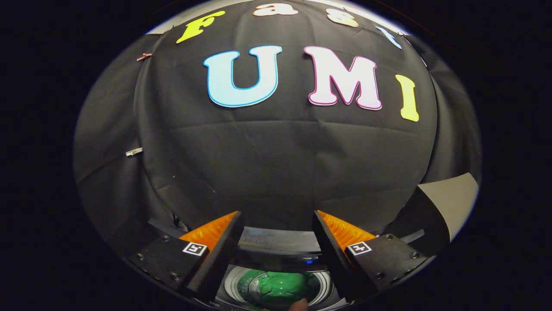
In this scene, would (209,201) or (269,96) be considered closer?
(269,96)

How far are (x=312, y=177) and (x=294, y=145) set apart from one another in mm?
147

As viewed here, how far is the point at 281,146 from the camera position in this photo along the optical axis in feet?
1.476

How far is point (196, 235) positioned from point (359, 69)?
628 millimetres

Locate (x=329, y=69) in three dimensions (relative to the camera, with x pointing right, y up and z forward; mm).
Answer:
(163, 347, 350)

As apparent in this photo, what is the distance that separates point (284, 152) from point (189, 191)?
0.461 meters

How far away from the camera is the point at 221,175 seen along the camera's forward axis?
1.601ft

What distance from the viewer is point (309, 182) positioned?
49.7 cm

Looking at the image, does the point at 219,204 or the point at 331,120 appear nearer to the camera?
the point at 331,120

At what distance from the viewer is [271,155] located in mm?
460

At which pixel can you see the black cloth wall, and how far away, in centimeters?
(276,160), 46.6 centimeters

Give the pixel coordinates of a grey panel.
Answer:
(453, 194)

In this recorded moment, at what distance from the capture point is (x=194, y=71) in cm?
34.3

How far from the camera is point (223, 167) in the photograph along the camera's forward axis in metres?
0.478

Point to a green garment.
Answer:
[280, 287]

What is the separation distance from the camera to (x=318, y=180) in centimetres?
49.2

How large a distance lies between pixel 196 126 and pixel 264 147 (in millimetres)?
263

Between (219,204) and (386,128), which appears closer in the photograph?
(386,128)

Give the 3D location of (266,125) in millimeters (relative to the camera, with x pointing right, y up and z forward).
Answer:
(-41, 126, 426)

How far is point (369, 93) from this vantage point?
0.376 m
